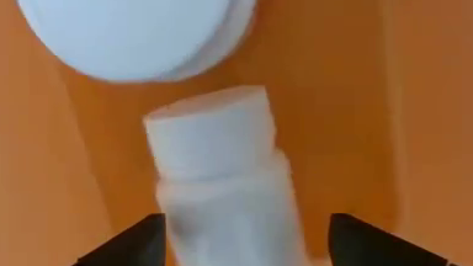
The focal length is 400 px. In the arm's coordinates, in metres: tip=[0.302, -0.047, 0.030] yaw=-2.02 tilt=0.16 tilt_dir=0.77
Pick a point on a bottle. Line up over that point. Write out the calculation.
Bottle: at (230, 244)
Spot straight below the gripper: (245, 228)
Gap right in the picture ≈ -0.003 m
Gap up in the picture ≈ 0.000 m
Picture right, in the arm's axes = (cos(yaw), sin(yaw)) = (cos(-2.02), sin(-2.02)) = (-0.434, -0.901)
Picture up, in the arm's axes = (-sin(yaw), cos(yaw)) = (0.901, -0.434)
Move = gap right · picture right + gap up · picture up = -0.003 · (-0.434, -0.901) + 0.000 · (0.901, -0.434) = (0.001, 0.003) m
Goal = tip + move = (0.302, -0.047) + (0.001, 0.003) = (0.303, -0.044) m
Length of the move = √(0.001² + 0.003²) = 0.003 m
Lined up already (within 0.02 m)? 0.003 < 0.02, so yes
